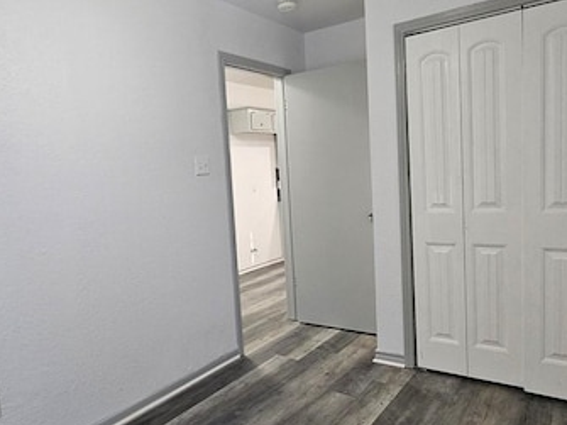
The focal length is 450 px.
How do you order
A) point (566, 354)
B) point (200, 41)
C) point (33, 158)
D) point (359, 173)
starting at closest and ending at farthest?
point (33, 158), point (566, 354), point (200, 41), point (359, 173)

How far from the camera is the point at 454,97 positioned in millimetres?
2592

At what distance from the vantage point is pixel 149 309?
2497mm

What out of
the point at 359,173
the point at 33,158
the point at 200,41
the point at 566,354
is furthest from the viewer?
the point at 359,173

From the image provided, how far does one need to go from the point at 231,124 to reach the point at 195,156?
113 inches

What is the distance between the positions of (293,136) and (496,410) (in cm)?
230

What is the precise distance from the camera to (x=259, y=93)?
236 inches

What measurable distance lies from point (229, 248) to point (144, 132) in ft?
3.19

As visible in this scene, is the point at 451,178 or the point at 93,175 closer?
the point at 93,175

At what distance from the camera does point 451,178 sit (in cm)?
265

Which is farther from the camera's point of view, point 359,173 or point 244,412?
point 359,173

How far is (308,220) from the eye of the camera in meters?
3.68

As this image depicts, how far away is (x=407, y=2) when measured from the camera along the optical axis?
8.77ft

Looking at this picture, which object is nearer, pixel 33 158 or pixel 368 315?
pixel 33 158

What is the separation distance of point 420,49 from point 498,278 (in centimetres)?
135

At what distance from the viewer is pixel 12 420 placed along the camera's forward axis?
1862 mm

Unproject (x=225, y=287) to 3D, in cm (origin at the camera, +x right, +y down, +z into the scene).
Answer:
(-40, 50, 302)

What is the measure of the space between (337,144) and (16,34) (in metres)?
2.24

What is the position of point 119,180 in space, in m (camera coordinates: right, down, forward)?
(-0.87, -0.17, 2.34)

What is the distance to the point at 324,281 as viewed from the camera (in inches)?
144

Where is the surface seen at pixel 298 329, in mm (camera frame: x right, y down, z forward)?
(111, 947, 3670)

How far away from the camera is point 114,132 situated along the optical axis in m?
2.32

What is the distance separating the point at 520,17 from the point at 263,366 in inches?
96.6
